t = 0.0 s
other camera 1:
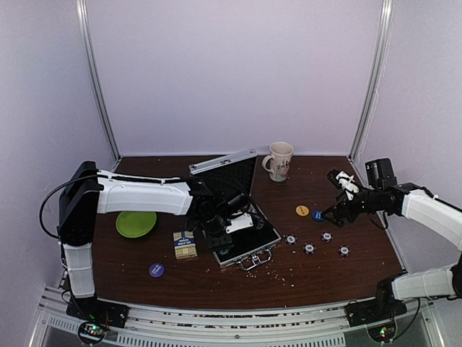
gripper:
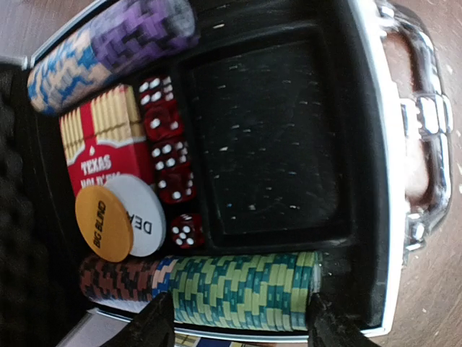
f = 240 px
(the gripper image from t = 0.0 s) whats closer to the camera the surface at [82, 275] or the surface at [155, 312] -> surface at [155, 312]
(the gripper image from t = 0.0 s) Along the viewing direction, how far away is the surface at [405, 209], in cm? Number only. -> 8.0
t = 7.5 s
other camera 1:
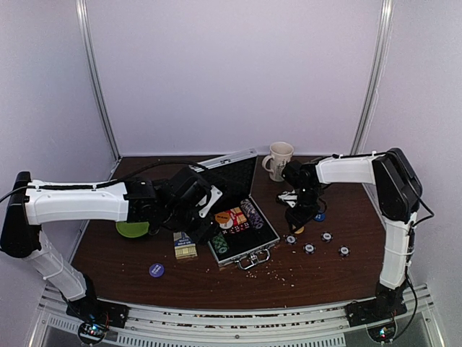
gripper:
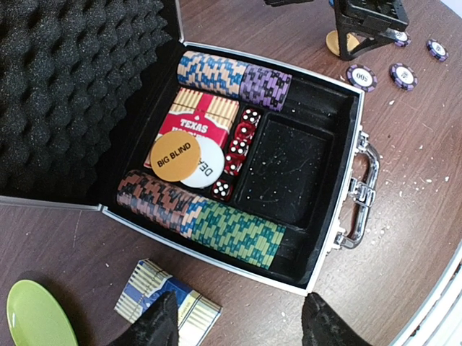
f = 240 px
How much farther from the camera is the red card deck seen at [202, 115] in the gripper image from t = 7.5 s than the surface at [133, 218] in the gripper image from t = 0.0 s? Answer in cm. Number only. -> 10.7
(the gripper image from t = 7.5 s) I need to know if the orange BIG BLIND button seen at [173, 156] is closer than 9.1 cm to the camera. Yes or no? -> no
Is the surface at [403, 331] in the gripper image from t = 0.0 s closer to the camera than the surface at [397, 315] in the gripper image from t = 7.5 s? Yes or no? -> yes
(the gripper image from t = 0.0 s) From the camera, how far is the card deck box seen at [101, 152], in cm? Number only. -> 12.2
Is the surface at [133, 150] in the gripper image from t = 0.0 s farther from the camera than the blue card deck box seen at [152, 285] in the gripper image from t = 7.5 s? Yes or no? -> no
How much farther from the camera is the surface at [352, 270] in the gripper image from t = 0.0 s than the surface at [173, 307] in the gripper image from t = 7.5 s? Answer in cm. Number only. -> 2.2
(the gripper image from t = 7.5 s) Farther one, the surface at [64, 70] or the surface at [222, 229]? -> surface at [222, 229]
